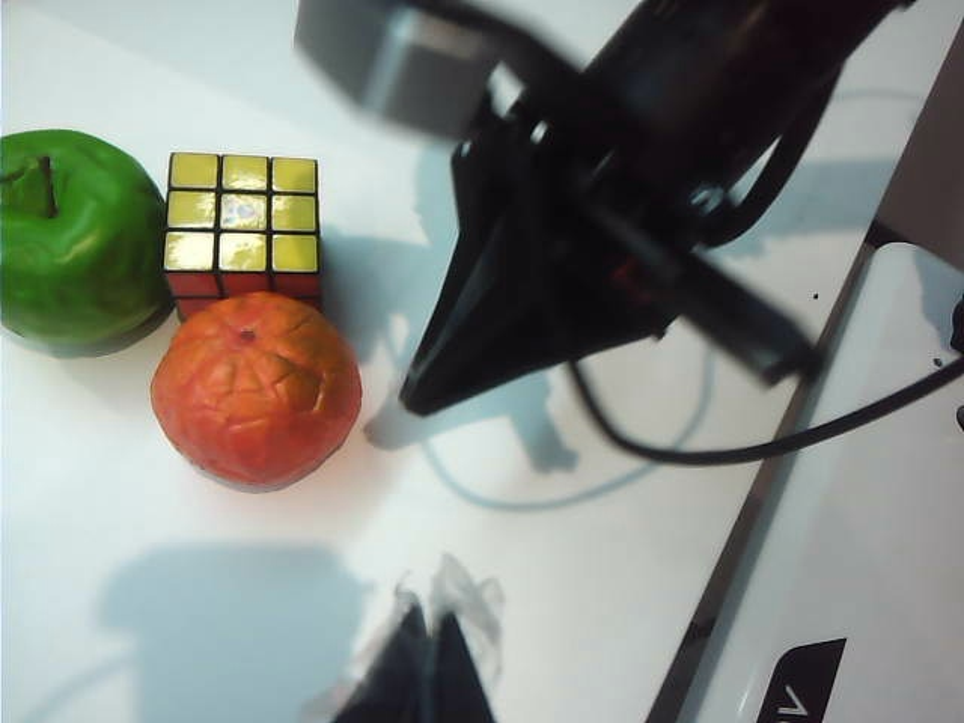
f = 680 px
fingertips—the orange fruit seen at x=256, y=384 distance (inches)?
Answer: About 6.3 in straight-line.
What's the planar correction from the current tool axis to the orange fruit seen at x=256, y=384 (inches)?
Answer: It's 2.9 in left and 1.6 in down.
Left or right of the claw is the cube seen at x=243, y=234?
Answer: Confirmed: left.
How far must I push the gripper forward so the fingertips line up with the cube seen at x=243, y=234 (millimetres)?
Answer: Around 192 mm to go.
